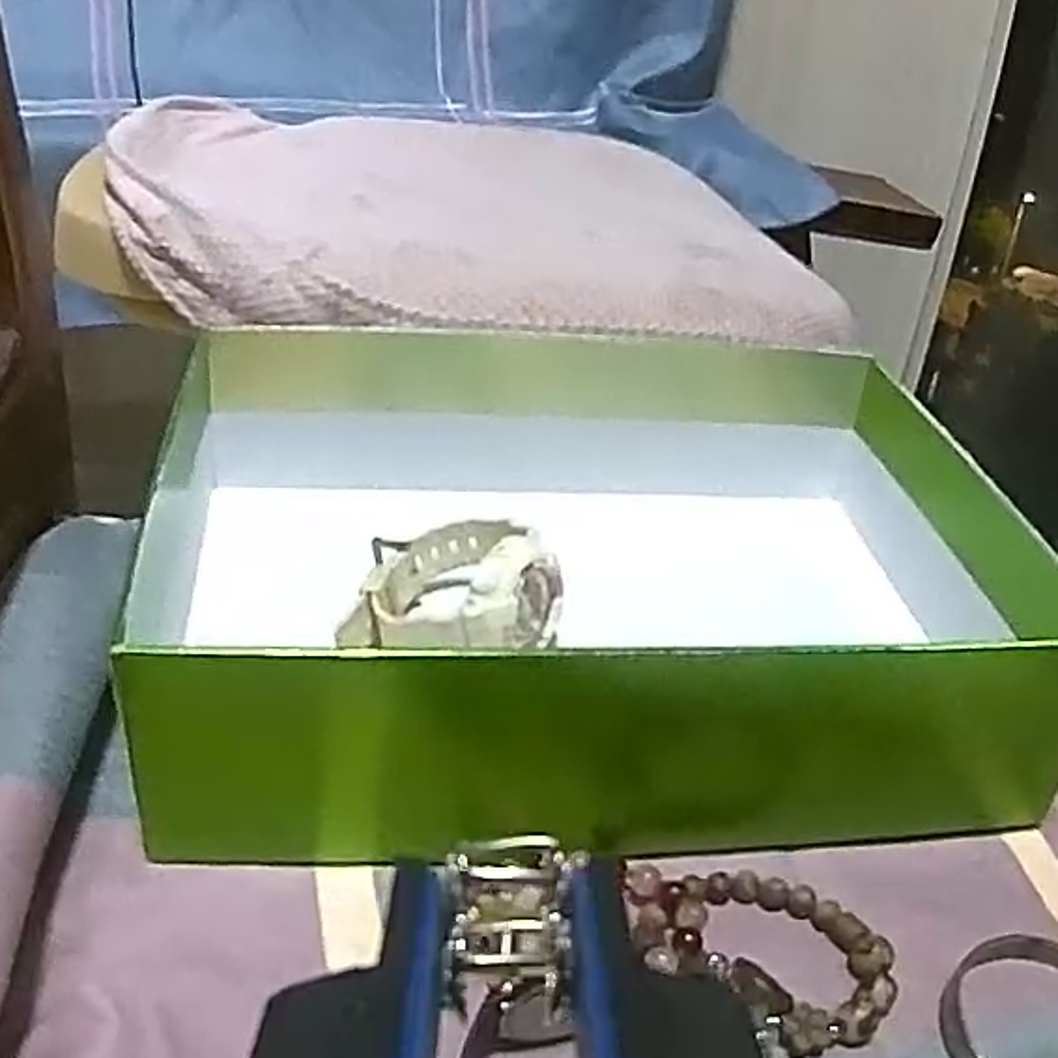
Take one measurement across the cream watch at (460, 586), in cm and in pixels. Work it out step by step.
Actual span ≈ 6.6 cm
Endpoints: (361, 586), (563, 586)
Span in pixels = 563 - 361 = 202 px
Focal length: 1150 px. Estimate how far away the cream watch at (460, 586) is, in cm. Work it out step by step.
Depth = focal length * actual span / span in pixels = 1150 * 6.6 / 202 = 37.6 cm
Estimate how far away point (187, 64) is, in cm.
91.0
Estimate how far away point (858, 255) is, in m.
1.244
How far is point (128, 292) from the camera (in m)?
0.500
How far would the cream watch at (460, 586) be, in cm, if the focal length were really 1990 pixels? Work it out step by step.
Depth = focal length * actual span / span in pixels = 1990 * 6.6 / 202 = 65.0 cm
